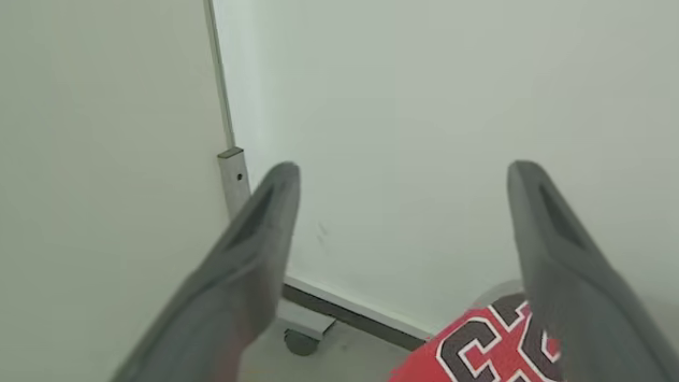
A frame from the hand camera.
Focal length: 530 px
Please report the distance between the lens and point column 87, row 101. [mm] Number only. 676
Estimate how far point column 87, row 101 lies from point column 387, row 37 in the physical scene. [mm] Number only. 397
camera-to-point column 56, row 173 minus camera-to-point column 472, row 354 (mm)? Number only. 327
Compare the depth of point column 481, row 69 and point column 173, row 260. Which is farther? point column 173, row 260
Find the real distance, not the image one, between point column 56, row 173 and point column 472, row 354. [mm] Number only. 556
How far into the scene is point column 387, row 37, counting from the camera (mm)? Number only. 712
how far away is point column 457, row 108 from point column 481, row 69
[mm] Number only. 64
Estimate how far from the lens point column 457, row 108 is. [mm] Number only. 687
